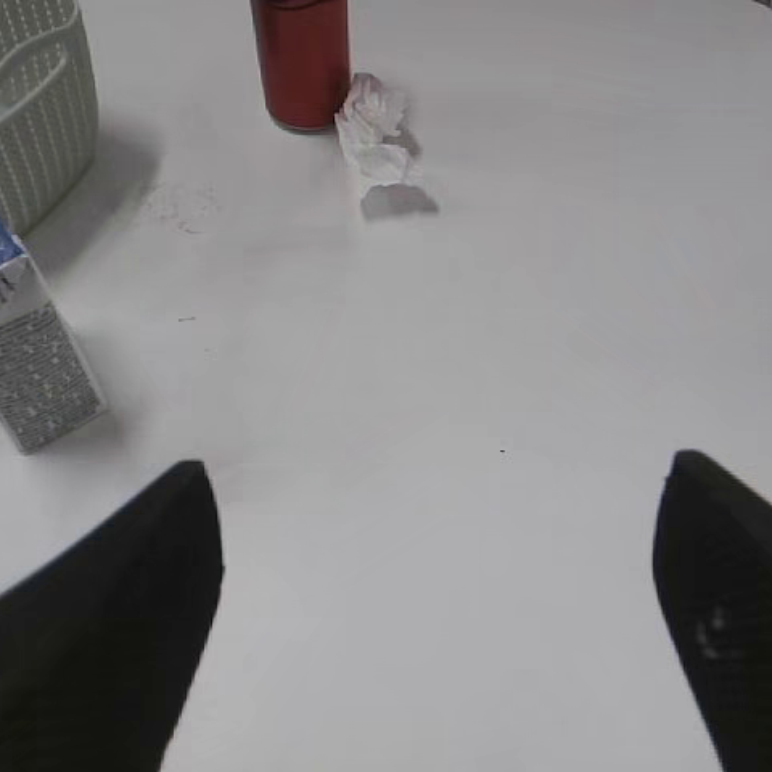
The gripper should point straight at the basket seen at (13,98). How far must it move in each in-plane direction?
left 199 millimetres and up 28 millimetres
Should the end effector go left or right so it's aligned with the milk seen at (7,330)?
left
How far does the camera sit from the milk seen at (7,330)?
298 millimetres
how far forward must the claw go to be level with the basket seen at (13,98)
301 millimetres
